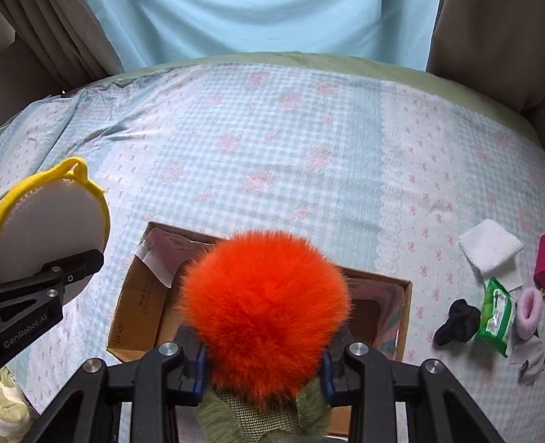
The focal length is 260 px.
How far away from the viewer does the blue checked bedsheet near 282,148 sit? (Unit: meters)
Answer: 0.442
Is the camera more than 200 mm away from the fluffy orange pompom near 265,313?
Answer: no
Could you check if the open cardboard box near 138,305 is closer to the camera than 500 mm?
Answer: yes
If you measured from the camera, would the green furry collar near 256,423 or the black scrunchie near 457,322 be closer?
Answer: green furry collar
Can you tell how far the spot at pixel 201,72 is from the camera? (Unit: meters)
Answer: 0.595
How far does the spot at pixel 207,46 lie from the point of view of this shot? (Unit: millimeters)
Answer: 818
